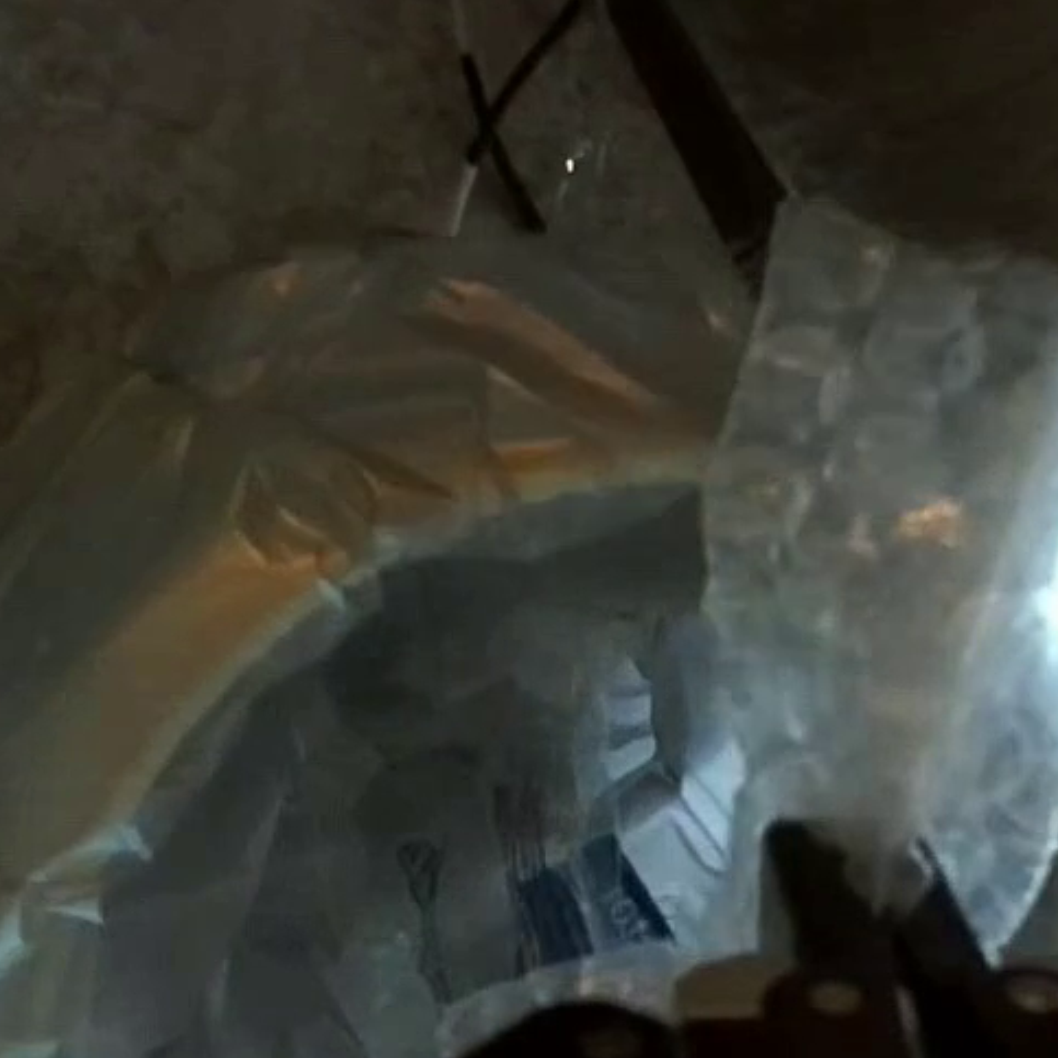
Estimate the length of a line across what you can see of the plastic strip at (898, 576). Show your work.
Physical span ≈ 6.3 cm
Opposite edges: (872, 859), (930, 250)
Apparent span = √((930 - 872)² + (859 - 250)²) = 612 px
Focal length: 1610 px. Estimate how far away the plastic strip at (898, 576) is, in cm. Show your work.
Depth = focal length · physical span / apparent span = 1610 · 6.3 / 612 = 16.6 cm
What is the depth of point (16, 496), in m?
0.313
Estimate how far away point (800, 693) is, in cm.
16.7
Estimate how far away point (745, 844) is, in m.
0.170
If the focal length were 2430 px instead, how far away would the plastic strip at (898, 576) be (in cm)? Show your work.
Depth = focal length · physical span / apparent span = 2430 · 6.3 / 612 = 25.0 cm
